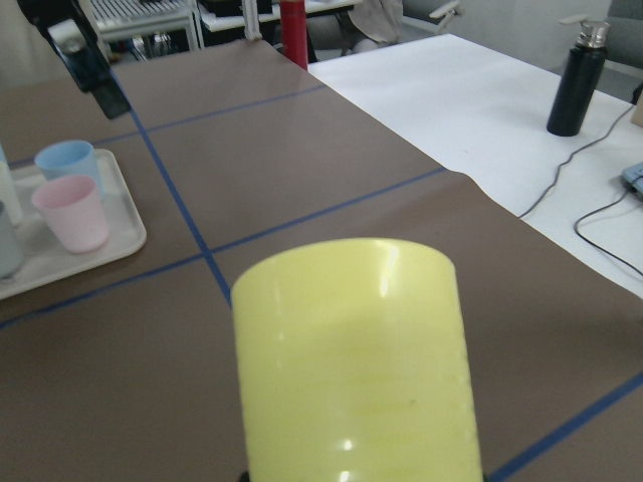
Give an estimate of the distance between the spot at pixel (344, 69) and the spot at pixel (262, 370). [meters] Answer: approx. 1.37 meters
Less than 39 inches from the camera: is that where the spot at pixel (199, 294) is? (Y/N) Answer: Y
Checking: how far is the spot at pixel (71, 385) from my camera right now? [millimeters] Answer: approx. 465 millimeters
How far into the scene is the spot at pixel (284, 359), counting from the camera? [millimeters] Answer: approx. 108 millimeters
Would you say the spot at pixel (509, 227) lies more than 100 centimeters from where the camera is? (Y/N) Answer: N
